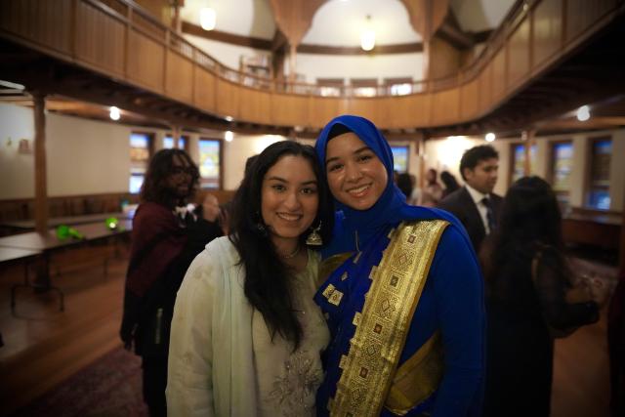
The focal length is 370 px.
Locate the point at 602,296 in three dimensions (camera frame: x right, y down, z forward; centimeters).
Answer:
(145, 44, 186)

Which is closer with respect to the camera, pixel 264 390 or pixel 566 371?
pixel 264 390

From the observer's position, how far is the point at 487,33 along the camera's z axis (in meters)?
13.1

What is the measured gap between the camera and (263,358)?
120cm

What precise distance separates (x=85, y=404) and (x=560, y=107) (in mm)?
8098

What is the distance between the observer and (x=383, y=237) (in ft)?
4.42

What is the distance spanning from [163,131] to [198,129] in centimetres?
243

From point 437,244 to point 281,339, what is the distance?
0.60m

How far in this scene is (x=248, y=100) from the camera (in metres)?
11.5

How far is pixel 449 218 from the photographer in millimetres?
1256

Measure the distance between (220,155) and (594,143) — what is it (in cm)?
1282

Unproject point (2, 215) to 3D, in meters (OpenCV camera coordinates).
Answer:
(-4.18, 0.09, 4.99)

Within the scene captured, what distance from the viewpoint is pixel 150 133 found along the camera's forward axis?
42.7ft

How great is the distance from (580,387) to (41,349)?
5279 mm

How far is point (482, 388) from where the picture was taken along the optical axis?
119 cm

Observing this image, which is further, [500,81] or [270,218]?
[500,81]

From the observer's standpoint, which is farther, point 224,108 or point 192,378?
point 224,108

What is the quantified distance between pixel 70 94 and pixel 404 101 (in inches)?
365

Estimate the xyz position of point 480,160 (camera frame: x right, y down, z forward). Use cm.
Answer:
(134, -38, 294)

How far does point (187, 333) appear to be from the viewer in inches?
45.3

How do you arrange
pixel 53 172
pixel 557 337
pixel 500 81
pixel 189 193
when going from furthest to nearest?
pixel 53 172, pixel 500 81, pixel 189 193, pixel 557 337

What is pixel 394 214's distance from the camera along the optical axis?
1306 mm

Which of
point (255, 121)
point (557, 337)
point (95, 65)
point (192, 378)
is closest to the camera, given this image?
point (192, 378)
